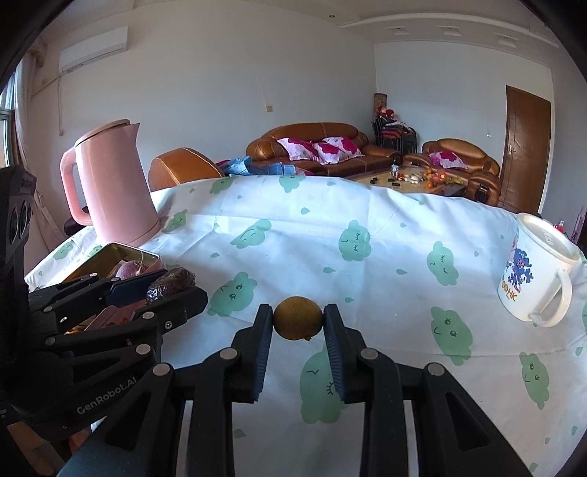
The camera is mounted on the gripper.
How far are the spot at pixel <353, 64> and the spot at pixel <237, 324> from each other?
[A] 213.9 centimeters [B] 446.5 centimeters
[B]
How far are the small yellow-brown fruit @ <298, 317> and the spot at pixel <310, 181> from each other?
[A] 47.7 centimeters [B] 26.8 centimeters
[B]
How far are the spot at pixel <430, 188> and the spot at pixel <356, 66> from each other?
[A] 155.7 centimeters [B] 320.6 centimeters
[B]
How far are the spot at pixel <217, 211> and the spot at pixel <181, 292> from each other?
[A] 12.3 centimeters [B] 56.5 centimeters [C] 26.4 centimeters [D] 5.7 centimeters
[C]
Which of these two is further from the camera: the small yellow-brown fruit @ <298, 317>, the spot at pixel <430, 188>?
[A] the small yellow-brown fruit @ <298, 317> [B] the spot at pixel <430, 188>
[B]
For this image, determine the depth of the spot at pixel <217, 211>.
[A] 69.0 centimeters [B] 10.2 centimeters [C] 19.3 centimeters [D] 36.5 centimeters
[D]
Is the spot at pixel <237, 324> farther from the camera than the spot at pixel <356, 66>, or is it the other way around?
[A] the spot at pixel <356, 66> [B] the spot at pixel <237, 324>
[A]
